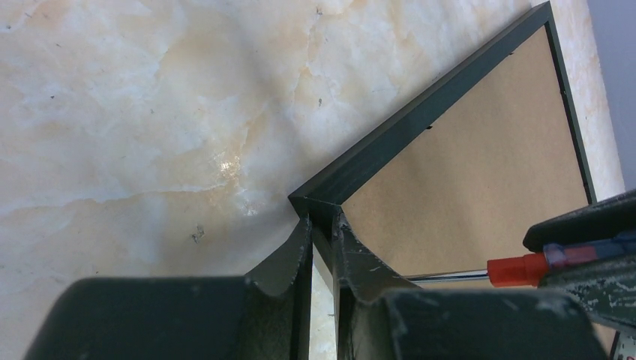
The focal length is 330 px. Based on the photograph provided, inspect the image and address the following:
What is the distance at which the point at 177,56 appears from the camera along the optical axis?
12.5 cm

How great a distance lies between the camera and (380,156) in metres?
0.175

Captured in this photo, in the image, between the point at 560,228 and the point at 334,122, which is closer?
the point at 560,228

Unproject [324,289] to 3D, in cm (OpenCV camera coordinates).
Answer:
(0.0, 5.5, 16.2)

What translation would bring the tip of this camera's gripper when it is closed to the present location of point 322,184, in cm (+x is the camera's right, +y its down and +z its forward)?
(0.0, -1.7, 0.6)

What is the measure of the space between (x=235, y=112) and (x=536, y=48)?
323mm

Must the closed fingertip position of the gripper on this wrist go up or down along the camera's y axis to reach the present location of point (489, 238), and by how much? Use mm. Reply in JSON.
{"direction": "down", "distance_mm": 25}

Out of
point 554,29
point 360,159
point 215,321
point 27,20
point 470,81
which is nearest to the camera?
point 215,321

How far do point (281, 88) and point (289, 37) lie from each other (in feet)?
0.085

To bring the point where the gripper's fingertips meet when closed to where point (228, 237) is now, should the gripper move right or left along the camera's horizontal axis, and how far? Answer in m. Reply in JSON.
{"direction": "left", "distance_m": 0.040}

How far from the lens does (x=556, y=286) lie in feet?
0.384

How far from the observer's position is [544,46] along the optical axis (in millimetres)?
330

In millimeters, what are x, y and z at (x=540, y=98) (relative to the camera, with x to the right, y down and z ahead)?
(214, -80, 316)

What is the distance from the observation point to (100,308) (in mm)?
33

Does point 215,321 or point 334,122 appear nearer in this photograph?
point 215,321

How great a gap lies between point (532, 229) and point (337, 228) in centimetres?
8.2

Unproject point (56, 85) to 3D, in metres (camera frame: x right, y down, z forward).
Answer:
(-0.086, -0.030, 0.104)

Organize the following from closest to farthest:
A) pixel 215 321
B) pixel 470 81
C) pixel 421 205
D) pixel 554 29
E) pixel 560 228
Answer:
pixel 215 321, pixel 560 228, pixel 421 205, pixel 470 81, pixel 554 29

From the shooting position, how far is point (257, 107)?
0.145 m

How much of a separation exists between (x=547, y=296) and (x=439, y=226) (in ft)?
0.599

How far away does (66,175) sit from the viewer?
105 millimetres

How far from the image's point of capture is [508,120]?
0.271 meters

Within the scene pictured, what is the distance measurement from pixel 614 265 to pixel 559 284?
0.017 metres

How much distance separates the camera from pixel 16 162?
98 mm

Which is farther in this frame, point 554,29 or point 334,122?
point 554,29

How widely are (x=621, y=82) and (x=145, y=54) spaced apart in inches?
23.89

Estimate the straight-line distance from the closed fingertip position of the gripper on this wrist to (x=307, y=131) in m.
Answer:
0.045
